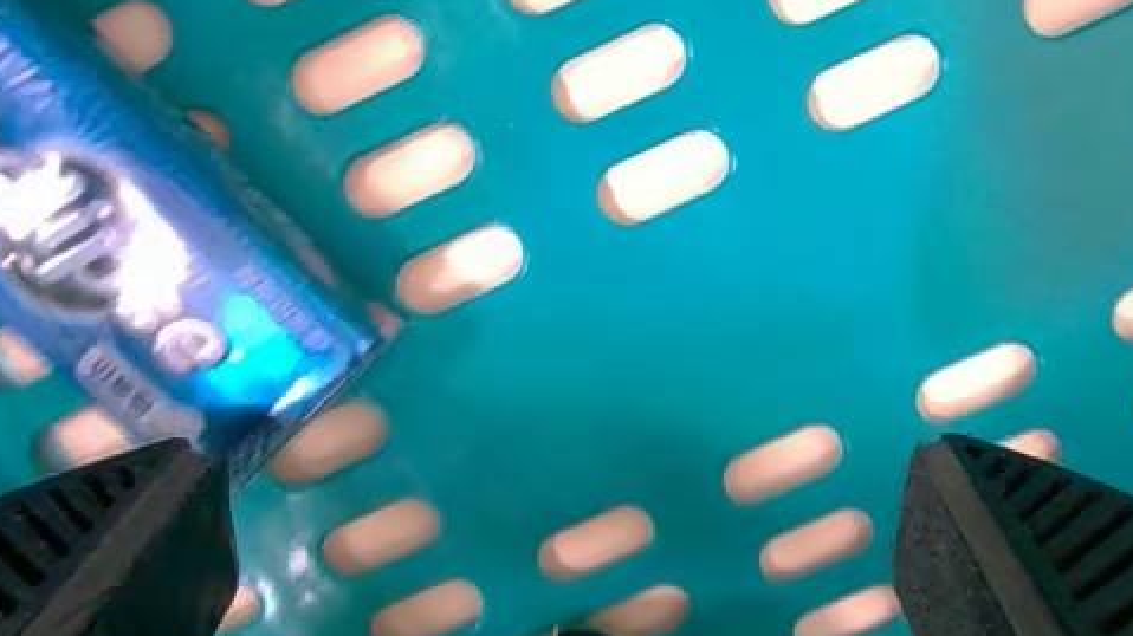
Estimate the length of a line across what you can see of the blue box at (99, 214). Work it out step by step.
Physical size ≈ 3.9 cm
Edges: (6, 323), (177, 123)
Size in pixels = sqrt((177 - 6)^2 + (323 - 123)^2) = 263 px
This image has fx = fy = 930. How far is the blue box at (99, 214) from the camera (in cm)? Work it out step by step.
Depth = focal length * physical size / size in pixels = 930 * 3.9 / 263 = 13.8 cm
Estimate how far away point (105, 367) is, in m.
0.14
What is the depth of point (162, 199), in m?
0.13
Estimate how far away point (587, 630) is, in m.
0.17
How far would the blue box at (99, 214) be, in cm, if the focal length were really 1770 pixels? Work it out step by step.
Depth = focal length * physical size / size in pixels = 1770 * 3.9 / 263 = 26.2 cm
